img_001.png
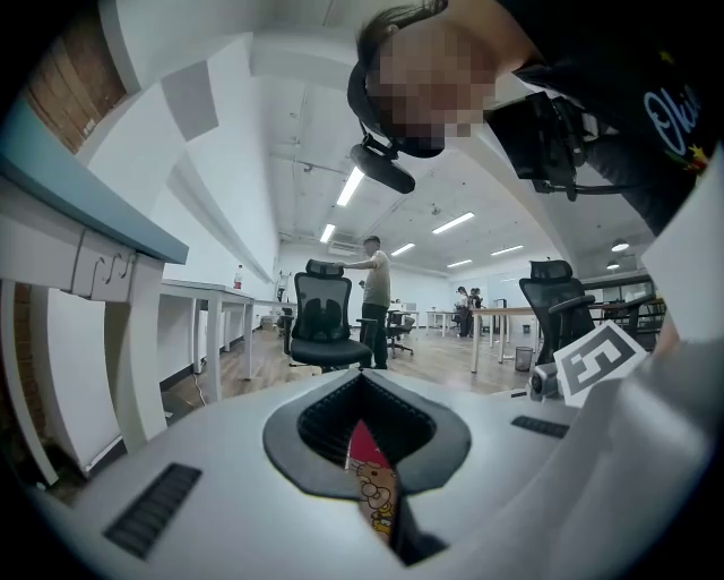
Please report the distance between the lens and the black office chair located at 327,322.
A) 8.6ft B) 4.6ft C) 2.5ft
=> B
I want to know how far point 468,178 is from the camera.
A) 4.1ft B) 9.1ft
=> B
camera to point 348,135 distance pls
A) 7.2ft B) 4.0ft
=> A
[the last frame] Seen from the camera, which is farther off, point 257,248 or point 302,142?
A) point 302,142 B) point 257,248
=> B
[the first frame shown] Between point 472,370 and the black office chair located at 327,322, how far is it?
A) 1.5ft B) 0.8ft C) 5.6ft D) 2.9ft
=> C
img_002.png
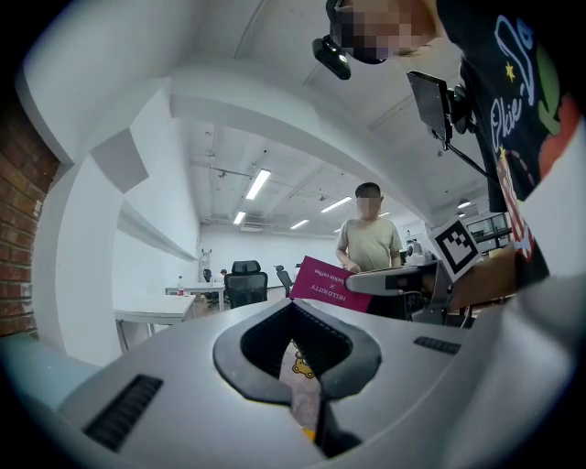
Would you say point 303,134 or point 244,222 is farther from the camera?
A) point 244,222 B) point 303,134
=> A
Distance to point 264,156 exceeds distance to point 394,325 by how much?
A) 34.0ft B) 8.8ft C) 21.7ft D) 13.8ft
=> B
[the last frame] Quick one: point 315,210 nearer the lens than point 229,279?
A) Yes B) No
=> B
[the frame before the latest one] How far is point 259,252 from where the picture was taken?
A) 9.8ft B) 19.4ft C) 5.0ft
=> A
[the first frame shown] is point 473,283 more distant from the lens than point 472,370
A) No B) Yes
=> B
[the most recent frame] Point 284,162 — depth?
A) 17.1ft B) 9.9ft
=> B
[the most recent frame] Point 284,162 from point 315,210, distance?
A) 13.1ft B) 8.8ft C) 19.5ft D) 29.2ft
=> B
